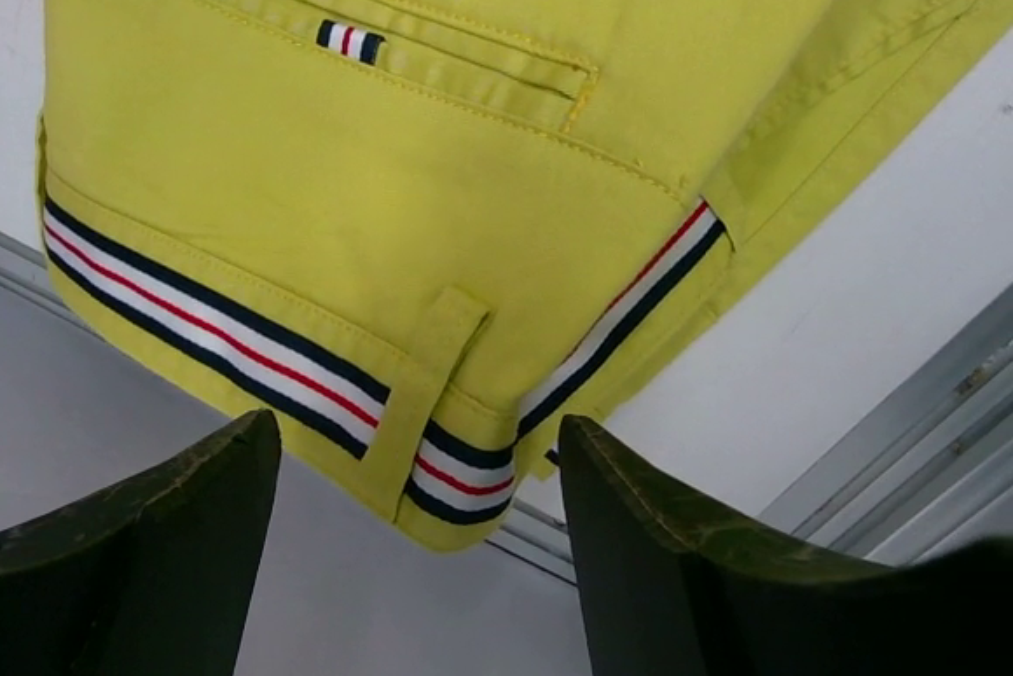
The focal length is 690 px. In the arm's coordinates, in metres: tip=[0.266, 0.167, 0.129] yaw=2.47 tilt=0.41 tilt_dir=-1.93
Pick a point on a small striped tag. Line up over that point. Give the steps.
Small striped tag: at (346, 41)
Where the gripper would land: (416, 431)
Gap right in the image ≈ -0.025 m
Gap up in the image ≈ 0.073 m
Image right, in the arm's axes = (cos(yaw), sin(yaw)) = (cos(2.47), sin(2.47)) = (-0.783, 0.622)
Image up, in the arm's axes = (-sin(yaw), cos(yaw)) = (-0.622, -0.783)
Move = gap right × image right + gap up × image up = -0.025 × (-0.783, 0.622) + 0.073 × (-0.622, -0.783) = (-0.026, -0.073) m
New position = tip + move = (0.266, 0.167) + (-0.026, -0.073) = (0.240, 0.094) m
Distance to move = √((-0.026)² + (-0.073)²) = 0.077 m
Lined up before moving (within 0.02 m)? 0.077 ≥ 0.02, so no
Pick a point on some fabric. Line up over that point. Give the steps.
Fabric: at (397, 212)
Where the gripper would land: (416, 431)
Gap right in the image ≈ -0.009 m
Gap up in the image ≈ 0.039 m
Image right, in the arm's axes = (cos(yaw), sin(yaw)) = (cos(2.47), sin(2.47)) = (-0.783, 0.622)
Image up, in the arm's axes = (-sin(yaw), cos(yaw)) = (-0.622, -0.783)
Move = gap right × image right + gap up × image up = -0.009 × (-0.783, 0.622) + 0.039 × (-0.622, -0.783) = (-0.017, -0.036) m
New position = tip + move = (0.266, 0.167) + (-0.017, -0.036) = (0.249, 0.131) m
Distance to move = √((-0.017)² + (-0.036)²) = 0.040 m
Lined up before moving (within 0.02 m)? 0.040 ≥ 0.02, so no
